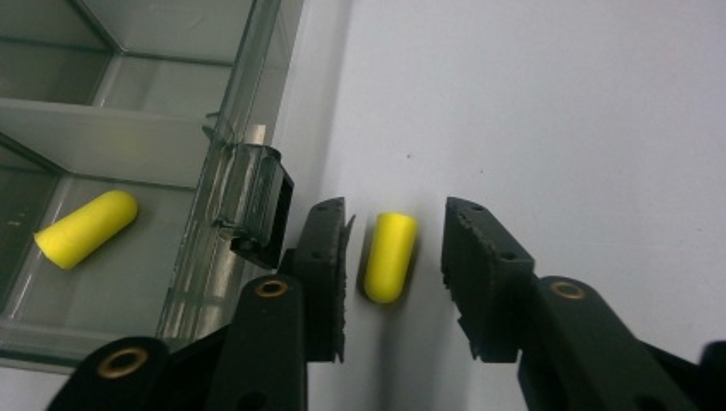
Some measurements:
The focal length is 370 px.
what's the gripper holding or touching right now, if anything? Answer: It doesn't seem to be holding anything; the jaws are open on either side of a yellow plug.
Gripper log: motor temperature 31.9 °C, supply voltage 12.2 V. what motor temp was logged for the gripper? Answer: The gripper's motor temperature was logged as 31.9 °C.
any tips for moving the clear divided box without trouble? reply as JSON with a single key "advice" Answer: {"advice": "Keep it level and hold it by the outer walls, not the latch, so loose contents don't spill."}
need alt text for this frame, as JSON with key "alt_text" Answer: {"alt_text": "Black gripper jaws open around a small yellow plug on a pale surface, with another yellow plug in a clear compartment box at left."}
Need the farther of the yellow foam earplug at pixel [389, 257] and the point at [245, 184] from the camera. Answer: The yellow foam earplug at pixel [389, 257].
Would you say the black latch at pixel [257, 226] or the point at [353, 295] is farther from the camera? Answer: The point at [353, 295].
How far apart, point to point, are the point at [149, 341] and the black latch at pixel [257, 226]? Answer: Around 0.038 m.
